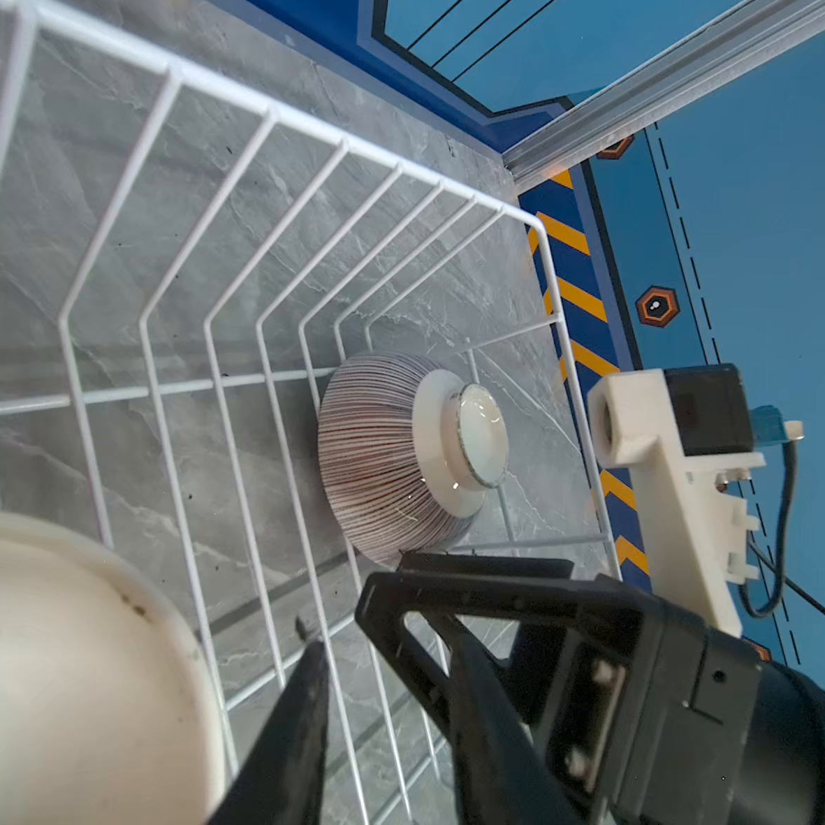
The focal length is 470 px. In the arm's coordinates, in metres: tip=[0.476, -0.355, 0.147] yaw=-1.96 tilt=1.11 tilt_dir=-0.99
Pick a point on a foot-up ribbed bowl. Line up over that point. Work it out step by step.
Foot-up ribbed bowl: at (376, 459)
Spot straight below the gripper: (126, 636)
Offset right in the picture ≈ 0.072 m
Offset up in the picture ≈ 0.065 m
Picture right, in the arm's axes = (cos(yaw), sin(yaw)) = (cos(-1.96), sin(-1.96)) = (-0.379, -0.925)
Picture up, in the arm's axes = (-sin(yaw), cos(yaw)) = (0.925, -0.379)
Move = offset right * picture right + offset up * picture up = 0.072 * (-0.379, -0.925) + 0.065 * (0.925, -0.379) = (0.033, -0.091) m
Goal = tip + move = (0.476, -0.355) + (0.033, -0.091) = (0.509, -0.446) m
Distance to move = sqrt(0.033^2 + (-0.091)^2) = 0.097 m
Lined up to begin with (within 0.02 m)? 0.097 >= 0.02, so no
